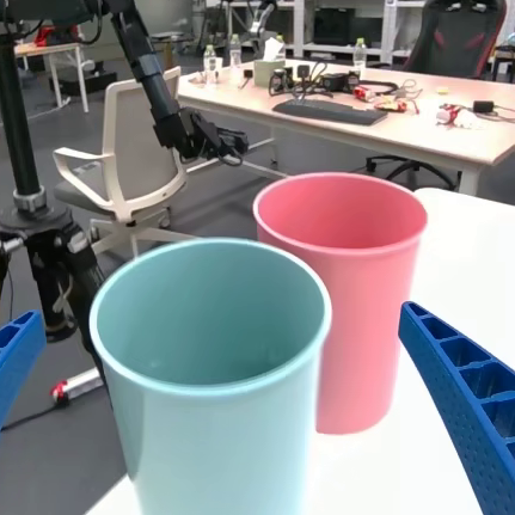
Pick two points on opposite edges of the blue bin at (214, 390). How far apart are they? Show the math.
True size ≈ 13.6 cm
Edges: (111, 402), (317, 402)
Size in pixels = 317 - 111 = 206 px
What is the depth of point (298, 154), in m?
3.636
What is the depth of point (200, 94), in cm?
230.0
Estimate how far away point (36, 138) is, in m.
4.274
